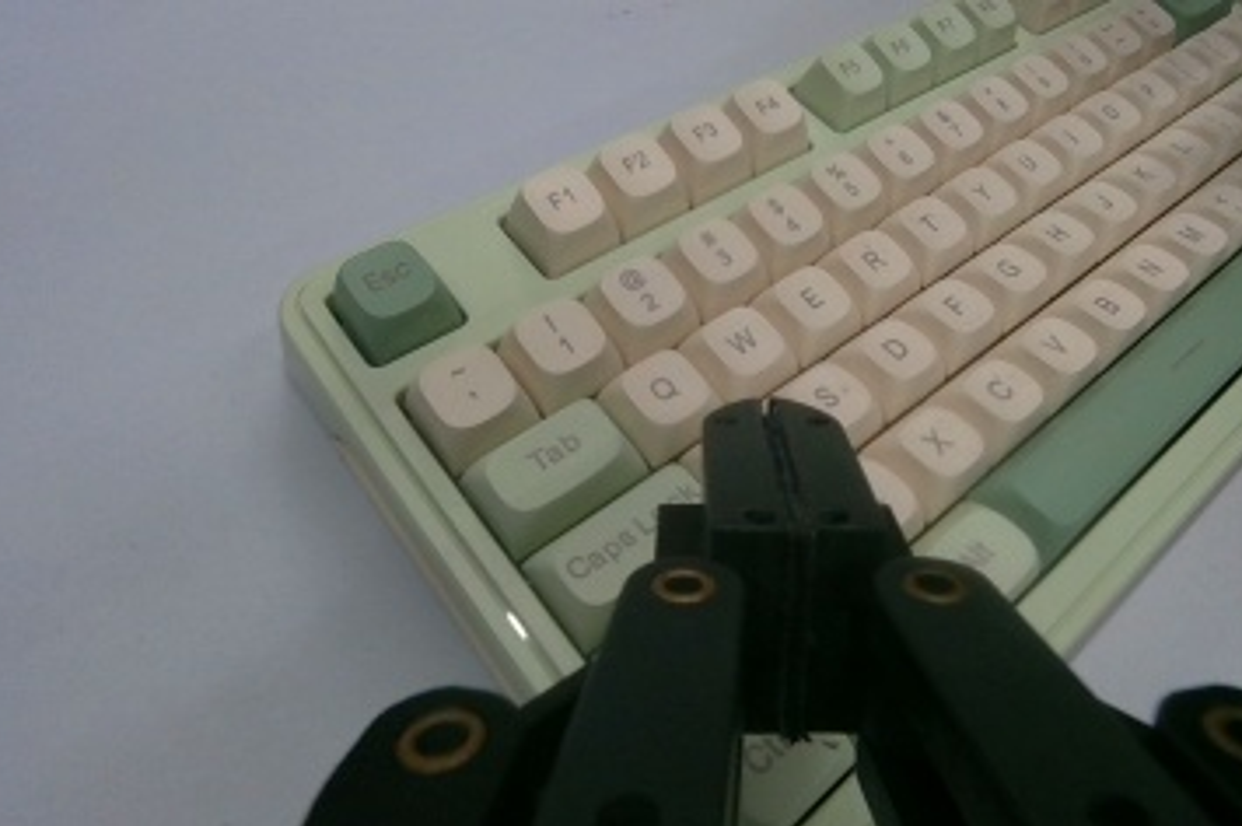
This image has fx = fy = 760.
The true width of the green Esc key is two centimetres.
The camera is separated from the green Esc key by thirteen centimetres.
Comparing the keyboard with the green space bar, the object at greater depth is the keyboard.
